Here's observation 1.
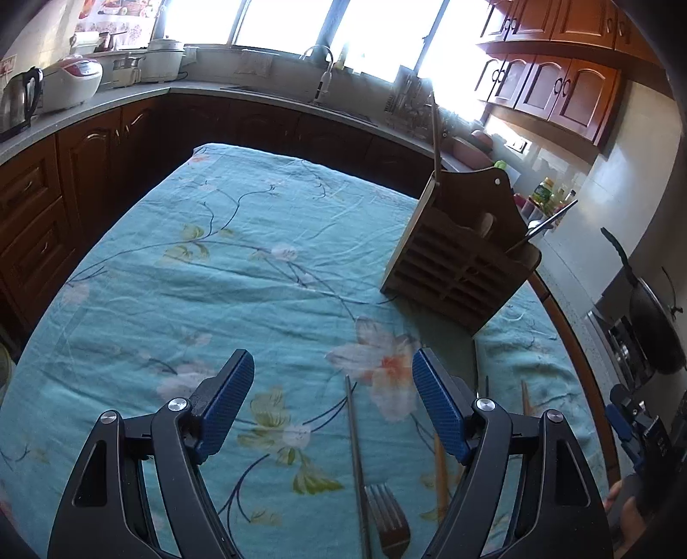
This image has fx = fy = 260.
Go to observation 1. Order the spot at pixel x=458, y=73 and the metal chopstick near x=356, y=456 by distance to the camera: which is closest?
The metal chopstick near x=356, y=456.
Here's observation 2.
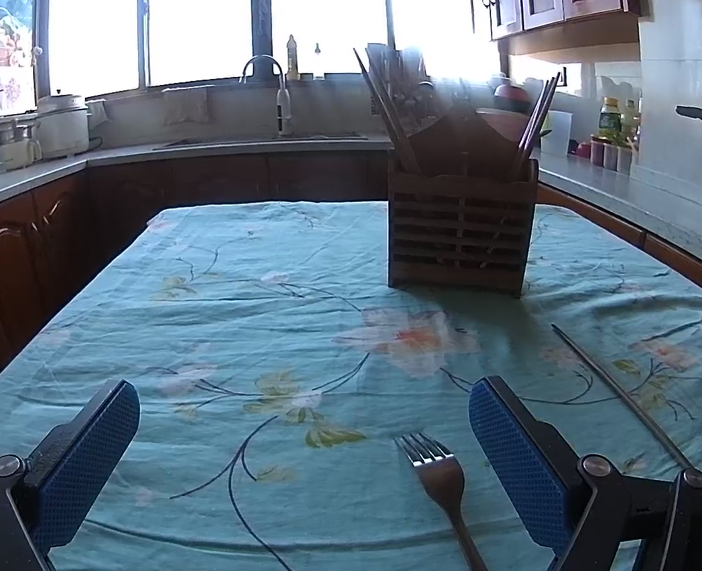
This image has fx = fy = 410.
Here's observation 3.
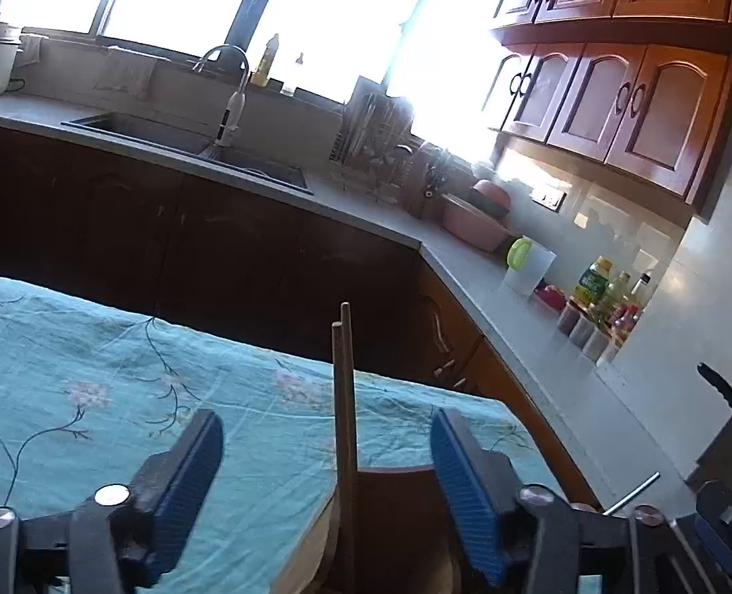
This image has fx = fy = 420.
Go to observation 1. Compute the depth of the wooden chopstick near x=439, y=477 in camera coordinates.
Approx. 15.8 centimeters.
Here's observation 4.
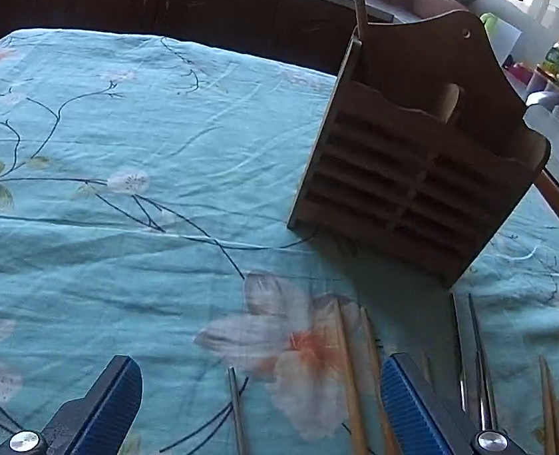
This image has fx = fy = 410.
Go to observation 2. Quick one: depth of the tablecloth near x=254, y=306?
Approx. 36.9 centimeters.
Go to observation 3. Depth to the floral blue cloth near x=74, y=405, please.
Approx. 29.6 centimeters.
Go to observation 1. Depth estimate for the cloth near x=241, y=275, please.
Approx. 25.1 centimeters.
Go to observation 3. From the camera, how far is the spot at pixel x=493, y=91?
Approx. 155.3 centimeters.
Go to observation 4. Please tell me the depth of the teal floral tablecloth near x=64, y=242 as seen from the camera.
Approx. 22.1 centimeters.
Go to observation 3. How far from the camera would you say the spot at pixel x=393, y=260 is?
Approx. 124.8 centimeters.
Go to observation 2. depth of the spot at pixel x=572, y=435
Approx. 21.7 centimeters.
